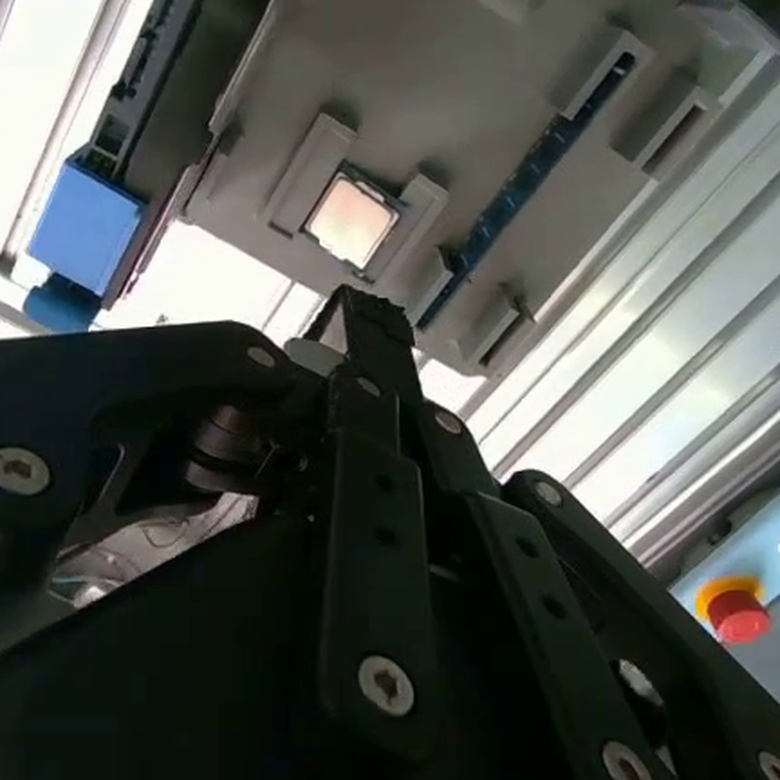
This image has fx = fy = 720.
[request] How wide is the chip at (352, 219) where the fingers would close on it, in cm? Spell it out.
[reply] Three centimetres
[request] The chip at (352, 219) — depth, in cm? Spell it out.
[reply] Thirty-one centimetres
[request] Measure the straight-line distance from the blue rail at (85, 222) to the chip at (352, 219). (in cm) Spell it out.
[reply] Sixteen centimetres
